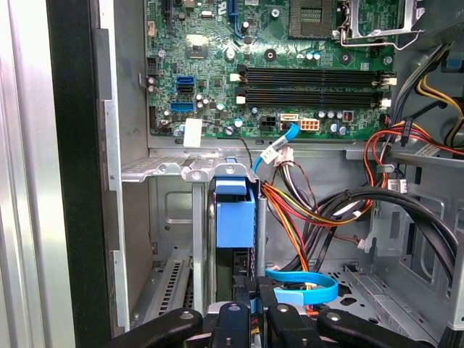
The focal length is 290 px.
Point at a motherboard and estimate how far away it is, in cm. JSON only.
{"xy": [250, 67], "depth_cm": 27.9}
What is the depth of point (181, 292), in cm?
24.6
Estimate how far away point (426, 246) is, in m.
0.301
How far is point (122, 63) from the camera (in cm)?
21.8
